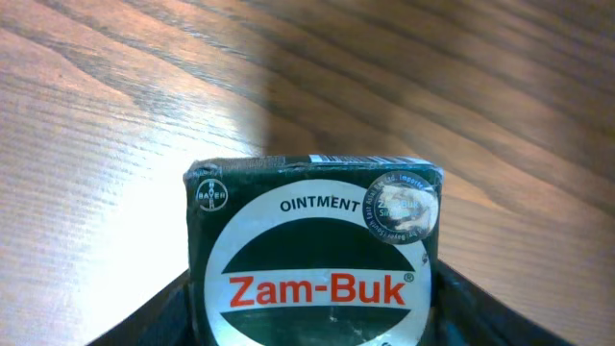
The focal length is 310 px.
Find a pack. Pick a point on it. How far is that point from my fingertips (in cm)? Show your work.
Where the fingertips would meet: at (304, 286), depth ≈ 9.5 cm
Pack: at (312, 226), depth ≈ 7.3 cm
Forward = object depth - fingertip depth = 7.3 - 9.5 = -2.2 cm
Right of the fingertips ≈ 0.2 cm
Down from the fingertips ≈ -2.2 cm
Straight-line distance = √(forward² + right² + down²) = √((-2.2)² + 0.2² + (-2.2)²) = 3.1 cm
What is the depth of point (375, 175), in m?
0.074
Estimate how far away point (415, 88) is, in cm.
14.0
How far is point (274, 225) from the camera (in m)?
0.073
